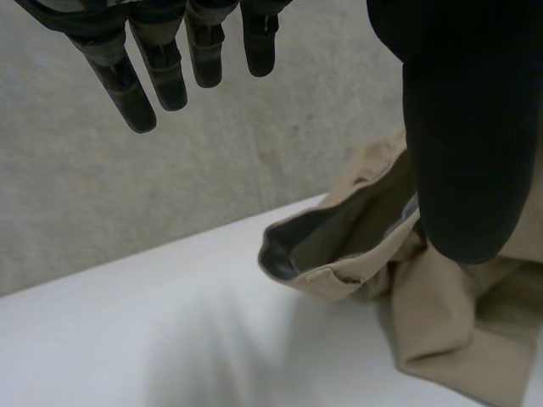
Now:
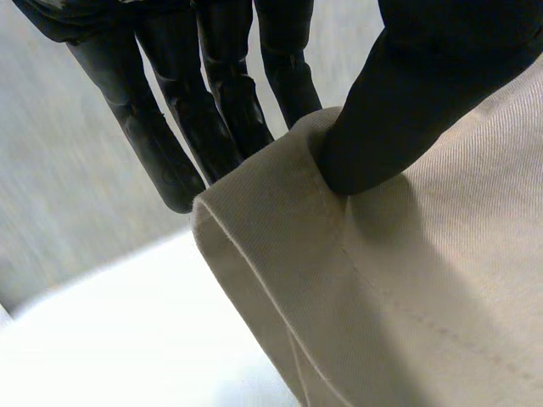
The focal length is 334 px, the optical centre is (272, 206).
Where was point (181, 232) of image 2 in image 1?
[164, 244]
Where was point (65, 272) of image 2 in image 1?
[28, 274]
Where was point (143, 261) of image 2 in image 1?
[116, 271]
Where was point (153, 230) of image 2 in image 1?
[133, 238]
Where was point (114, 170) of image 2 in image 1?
[98, 168]
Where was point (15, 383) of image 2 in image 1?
out of view
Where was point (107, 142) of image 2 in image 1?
[95, 136]
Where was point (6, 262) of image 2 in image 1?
out of view
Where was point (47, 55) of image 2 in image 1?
[45, 37]
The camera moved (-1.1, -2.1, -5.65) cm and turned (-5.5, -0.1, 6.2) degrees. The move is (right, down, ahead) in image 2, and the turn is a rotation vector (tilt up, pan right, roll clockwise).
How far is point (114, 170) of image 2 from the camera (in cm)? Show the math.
Match in image 1: (98, 168)
Lens distortion: small
Corrected for the turn = (98, 168) rotated by (5.5, 0.1, -6.2) degrees = (92, 155)
Shift in x = 92 - 114 = -22 px
Pixels from centre = 92 - 272 = -180 px
Depth = (focal length · move right - pixels from centre · move ahead) / shift = (334 · (-1.1) - (-180) · (-5.65)) / (-22) = (-367.4 - 1017) / (-22) = -1384.4 / (-22) = 62.9 cm
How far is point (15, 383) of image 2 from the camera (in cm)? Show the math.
Match in image 1: out of view, so can't triangulate
Depth ≈ 44.7 cm
